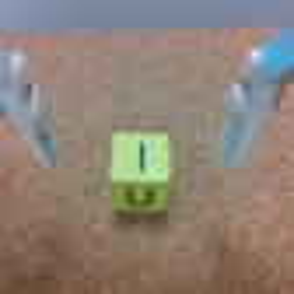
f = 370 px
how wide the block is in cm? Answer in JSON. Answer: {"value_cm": 3.4}
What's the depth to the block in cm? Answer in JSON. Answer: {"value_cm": 20.6}
